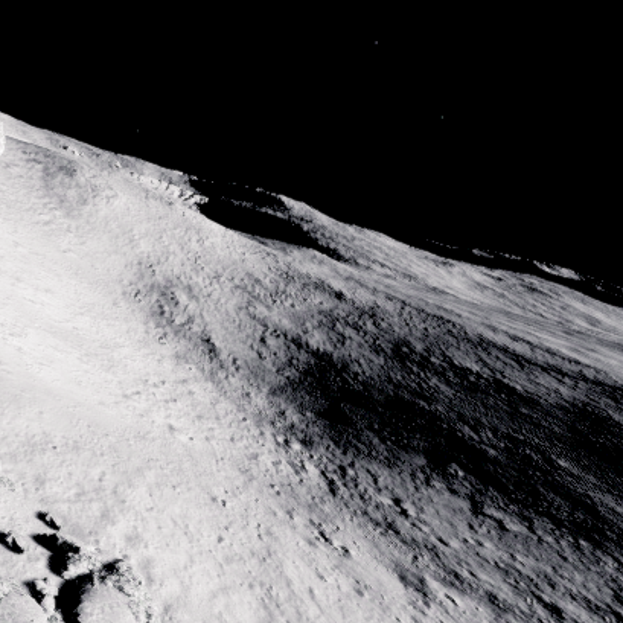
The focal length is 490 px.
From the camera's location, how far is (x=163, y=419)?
95.2ft

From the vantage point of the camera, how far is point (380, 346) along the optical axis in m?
68.5

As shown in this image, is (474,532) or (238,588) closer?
(238,588)

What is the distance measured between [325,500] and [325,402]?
19.5m

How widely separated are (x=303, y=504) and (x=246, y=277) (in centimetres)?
5143

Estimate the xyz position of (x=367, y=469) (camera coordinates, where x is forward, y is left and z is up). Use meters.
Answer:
(37.73, -3.80, -11.23)

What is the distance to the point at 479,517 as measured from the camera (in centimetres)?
3431

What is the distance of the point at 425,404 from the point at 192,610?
43.9m

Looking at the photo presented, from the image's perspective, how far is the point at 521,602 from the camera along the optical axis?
24.8 m

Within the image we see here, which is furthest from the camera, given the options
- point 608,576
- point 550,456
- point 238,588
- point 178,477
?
point 550,456

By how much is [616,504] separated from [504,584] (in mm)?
20069

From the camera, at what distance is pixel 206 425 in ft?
109

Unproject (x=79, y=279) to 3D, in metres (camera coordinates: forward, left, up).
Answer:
(46.23, 23.18, 3.21)

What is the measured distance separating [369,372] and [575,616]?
3523cm

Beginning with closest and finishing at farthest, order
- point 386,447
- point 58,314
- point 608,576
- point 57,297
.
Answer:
point 608,576
point 58,314
point 57,297
point 386,447

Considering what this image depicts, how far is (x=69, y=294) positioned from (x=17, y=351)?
68.3 feet

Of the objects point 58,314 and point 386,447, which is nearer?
point 58,314

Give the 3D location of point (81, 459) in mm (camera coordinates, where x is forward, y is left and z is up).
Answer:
(17034, 8139, -5125)

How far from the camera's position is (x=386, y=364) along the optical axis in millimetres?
62885

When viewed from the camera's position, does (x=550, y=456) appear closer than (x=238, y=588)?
No

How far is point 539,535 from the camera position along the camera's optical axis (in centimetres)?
3381

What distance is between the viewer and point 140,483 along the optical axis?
736 inches

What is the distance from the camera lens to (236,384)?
46.6 m
